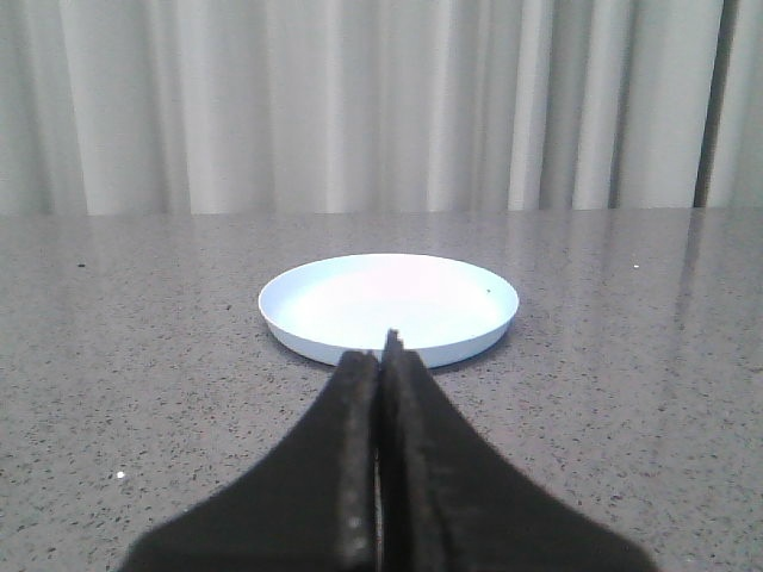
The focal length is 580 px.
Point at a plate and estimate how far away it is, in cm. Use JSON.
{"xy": [448, 309], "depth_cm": 45.1}
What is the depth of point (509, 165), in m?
0.765
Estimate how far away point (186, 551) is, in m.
0.055
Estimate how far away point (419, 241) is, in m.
0.635
